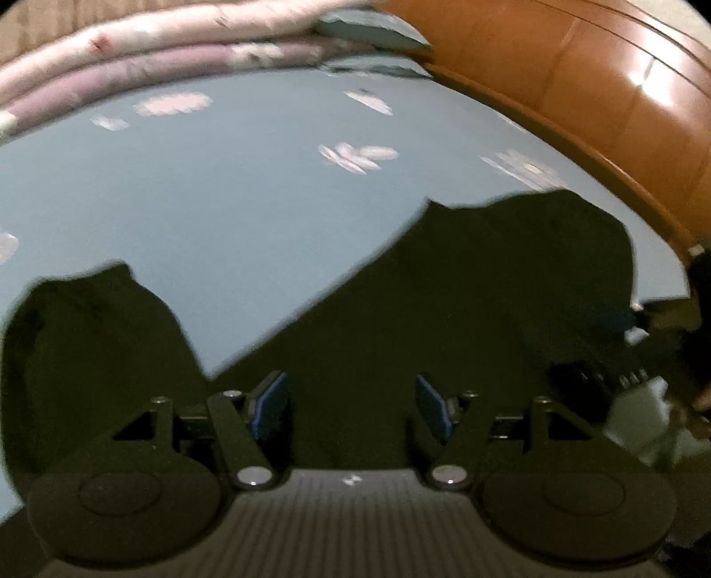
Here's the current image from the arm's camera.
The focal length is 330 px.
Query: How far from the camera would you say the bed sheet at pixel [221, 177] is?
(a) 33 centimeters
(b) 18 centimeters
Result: (a) 33 centimeters
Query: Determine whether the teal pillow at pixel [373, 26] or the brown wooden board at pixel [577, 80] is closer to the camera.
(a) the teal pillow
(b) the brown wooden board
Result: (b) the brown wooden board
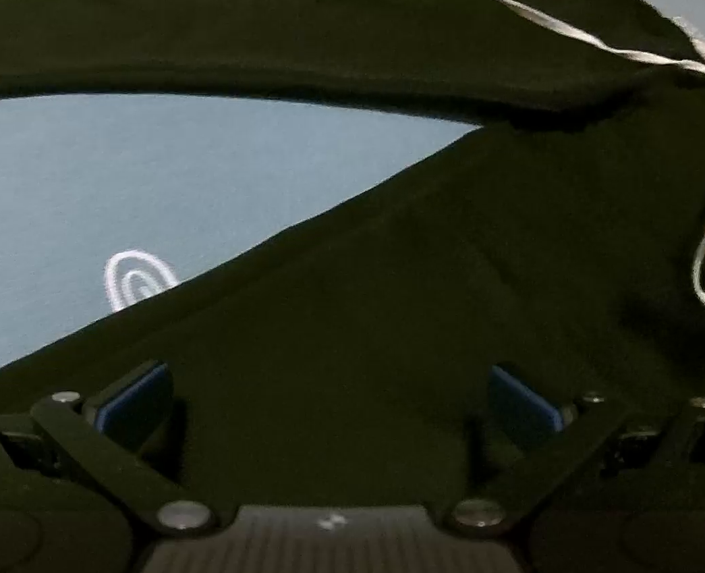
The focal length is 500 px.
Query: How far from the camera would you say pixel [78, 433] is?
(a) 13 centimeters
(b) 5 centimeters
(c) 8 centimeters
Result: (c) 8 centimeters
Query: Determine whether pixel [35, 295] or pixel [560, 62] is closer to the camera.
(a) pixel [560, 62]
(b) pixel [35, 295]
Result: (b) pixel [35, 295]
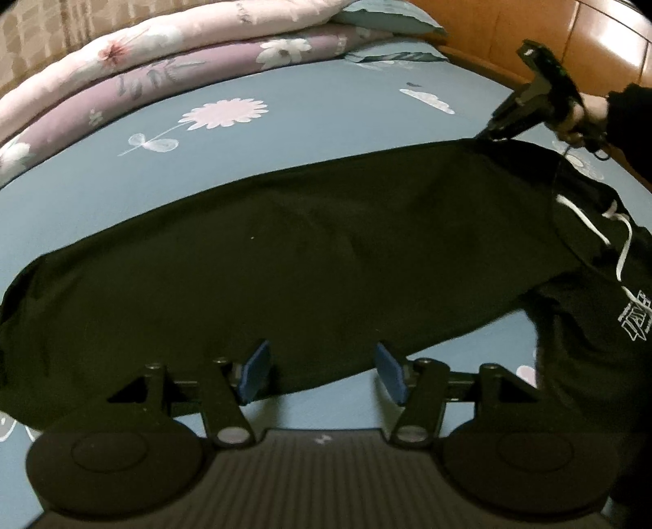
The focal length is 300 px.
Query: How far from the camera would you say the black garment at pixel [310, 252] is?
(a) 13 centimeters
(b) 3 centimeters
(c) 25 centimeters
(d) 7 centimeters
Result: (c) 25 centimeters
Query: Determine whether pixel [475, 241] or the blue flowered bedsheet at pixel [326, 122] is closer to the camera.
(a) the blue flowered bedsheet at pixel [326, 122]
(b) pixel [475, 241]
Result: (b) pixel [475, 241]
